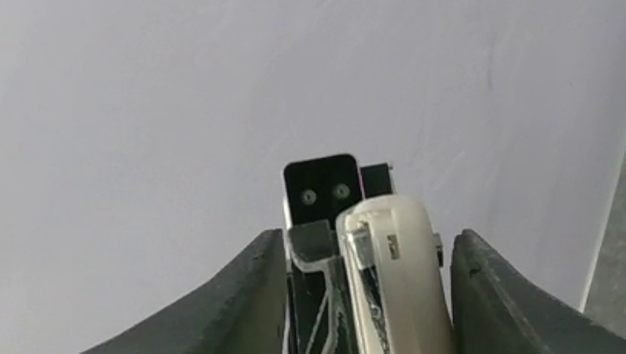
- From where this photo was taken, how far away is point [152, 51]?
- About 70.5 cm.
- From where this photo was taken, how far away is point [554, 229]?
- About 76.4 cm.
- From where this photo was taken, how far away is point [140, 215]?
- About 71.2 cm.
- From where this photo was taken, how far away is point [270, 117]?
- About 72.2 cm.
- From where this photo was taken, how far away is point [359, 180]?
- About 35.9 cm.
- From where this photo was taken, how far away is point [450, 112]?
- About 74.3 cm.
